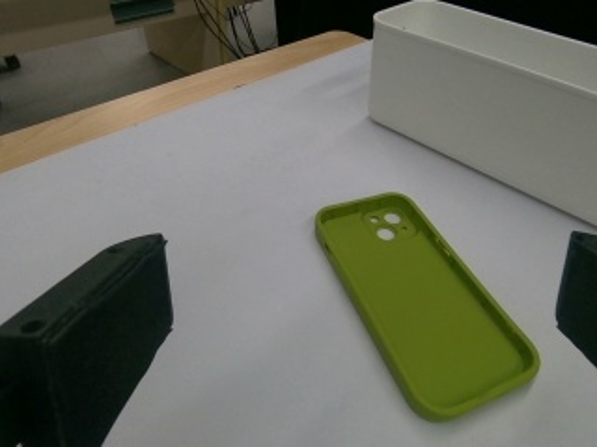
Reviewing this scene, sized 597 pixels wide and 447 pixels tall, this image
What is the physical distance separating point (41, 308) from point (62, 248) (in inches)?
9.29

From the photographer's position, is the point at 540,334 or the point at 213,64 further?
the point at 213,64

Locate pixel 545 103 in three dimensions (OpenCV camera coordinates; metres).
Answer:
(0.169, -0.082, 0.266)

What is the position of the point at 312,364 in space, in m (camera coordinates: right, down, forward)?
(0.008, 0.074, 0.212)

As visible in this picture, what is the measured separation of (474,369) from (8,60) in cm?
217.5

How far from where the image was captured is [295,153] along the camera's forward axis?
35.0cm

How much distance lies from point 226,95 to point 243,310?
26.4 cm

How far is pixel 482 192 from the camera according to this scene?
31.7 centimetres

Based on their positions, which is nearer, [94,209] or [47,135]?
[94,209]

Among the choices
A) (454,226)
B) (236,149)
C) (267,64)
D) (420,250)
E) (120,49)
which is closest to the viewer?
(420,250)

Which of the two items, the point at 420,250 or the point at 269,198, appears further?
the point at 269,198

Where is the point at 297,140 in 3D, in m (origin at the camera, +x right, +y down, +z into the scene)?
(0.000, -0.074, 0.365)

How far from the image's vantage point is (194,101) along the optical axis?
45.2 cm

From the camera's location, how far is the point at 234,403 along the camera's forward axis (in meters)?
0.20

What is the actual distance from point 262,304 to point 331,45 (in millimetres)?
455

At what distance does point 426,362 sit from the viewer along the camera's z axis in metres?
0.21

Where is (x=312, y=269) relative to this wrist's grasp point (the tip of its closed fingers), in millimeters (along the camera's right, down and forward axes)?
(-7, 22, 145)

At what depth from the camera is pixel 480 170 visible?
330 millimetres

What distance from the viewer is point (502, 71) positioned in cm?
27.5

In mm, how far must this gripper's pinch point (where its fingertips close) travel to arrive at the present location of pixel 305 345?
123

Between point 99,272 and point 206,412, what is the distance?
149 mm

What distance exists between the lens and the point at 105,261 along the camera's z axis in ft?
0.24

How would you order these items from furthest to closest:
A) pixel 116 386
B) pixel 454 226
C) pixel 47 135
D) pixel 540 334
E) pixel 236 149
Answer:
pixel 47 135
pixel 236 149
pixel 454 226
pixel 540 334
pixel 116 386

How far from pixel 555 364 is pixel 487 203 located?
132mm

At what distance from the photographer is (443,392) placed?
0.656ft

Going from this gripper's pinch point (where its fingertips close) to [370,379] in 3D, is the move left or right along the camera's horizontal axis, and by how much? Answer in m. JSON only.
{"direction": "right", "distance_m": 0.021}

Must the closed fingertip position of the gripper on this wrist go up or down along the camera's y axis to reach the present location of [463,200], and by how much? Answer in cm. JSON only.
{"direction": "up", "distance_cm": 2.6}
